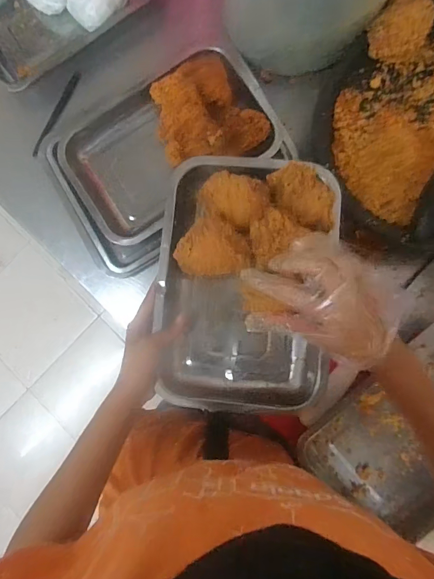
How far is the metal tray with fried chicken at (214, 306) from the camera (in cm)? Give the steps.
Edges: (241, 158), (241, 413)
Physical size ≈ 30.9 cm
Apparent size = 413 - 158 = 255 px
Focal length ≈ 380 px
Depth = focal length · physical size / apparent size = 380 · 30.9 / 255 = 46.0 cm
